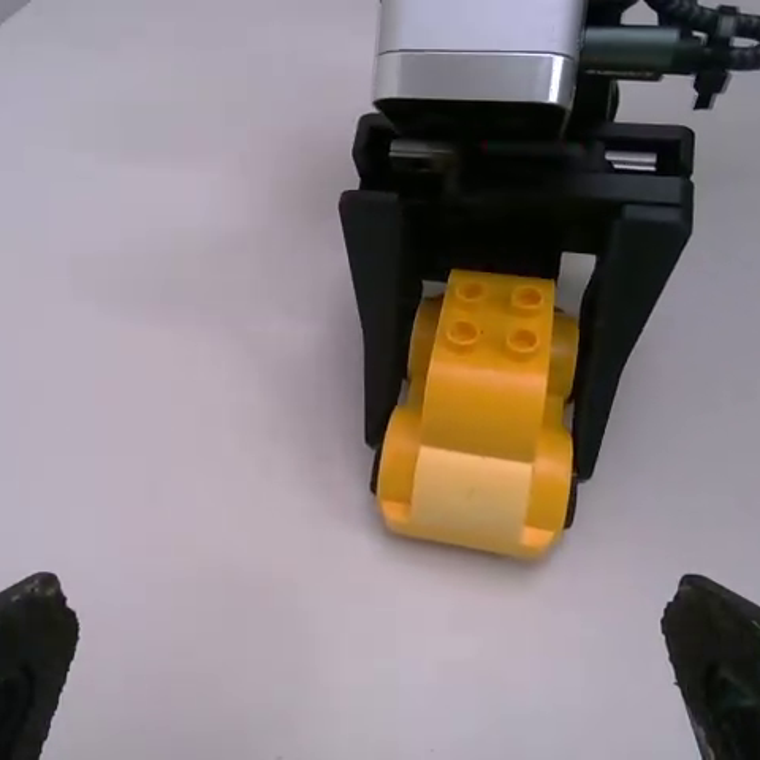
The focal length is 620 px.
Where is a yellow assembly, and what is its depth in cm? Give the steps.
Pixel: (477, 459)
Edges: (464, 544), (509, 276)
Size in the image = √((509 − 464)² + (544 − 276)²) = 272 px
Physical size ≈ 8.0 cm
Depth = focal length × physical size ÷ size in the image = 620 × 8.0 ÷ 272 = 18.2 cm
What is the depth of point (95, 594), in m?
0.195
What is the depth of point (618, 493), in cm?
20.4
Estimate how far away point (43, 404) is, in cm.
24.0
